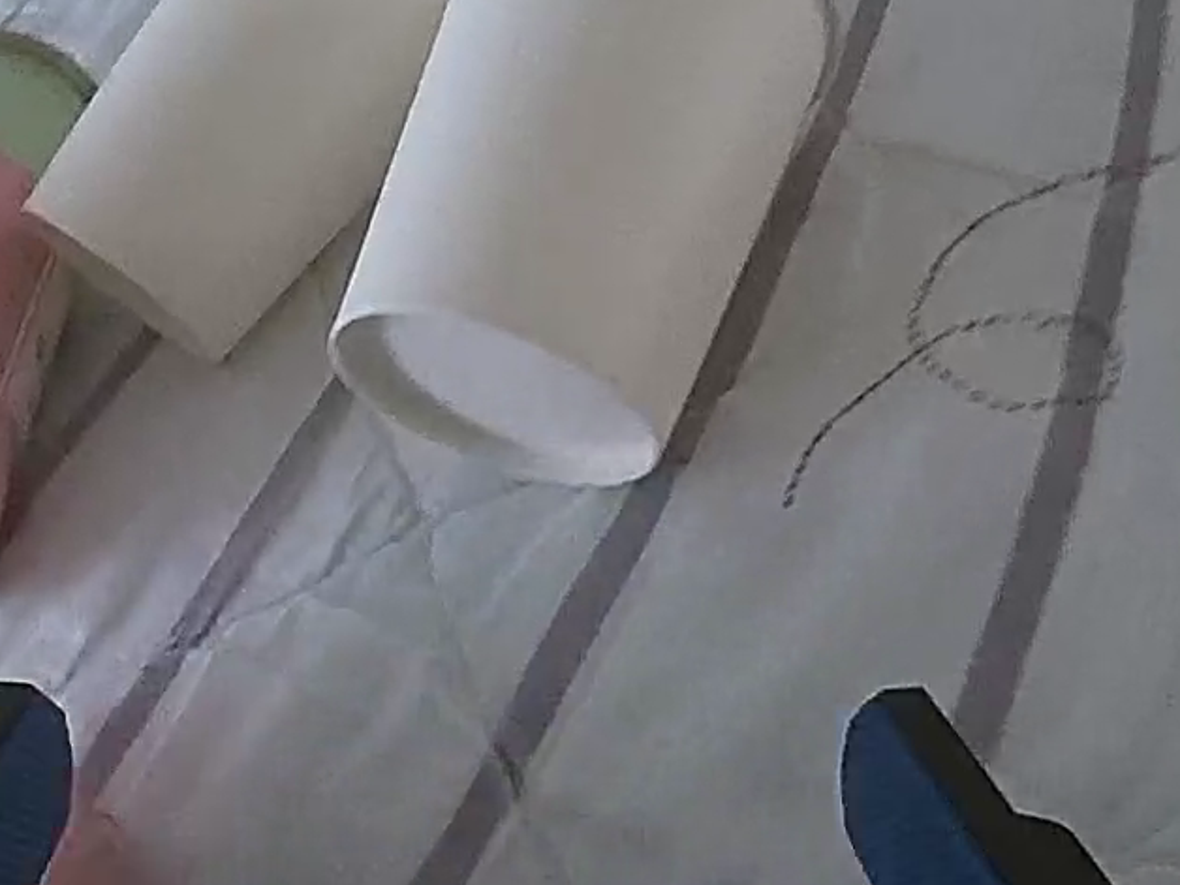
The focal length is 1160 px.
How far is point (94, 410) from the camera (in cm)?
24.5
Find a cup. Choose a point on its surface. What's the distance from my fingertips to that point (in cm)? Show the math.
Where the fingertips would meet: pixel (461, 720), depth ≈ 12.9 cm
Cup: pixel (622, 76), depth ≈ 16.3 cm
Forward = object depth - fingertip depth = 16.3 - 12.9 = 3.4 cm
Right of the fingertips ≈ 2.4 cm
Down from the fingertips ≈ -8.3 cm
Distance = √(forward² + right² + down²) = √(3.4² + 2.4² + (-8.3)²) = 9.3 cm
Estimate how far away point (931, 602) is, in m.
0.152
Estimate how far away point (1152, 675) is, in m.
0.132
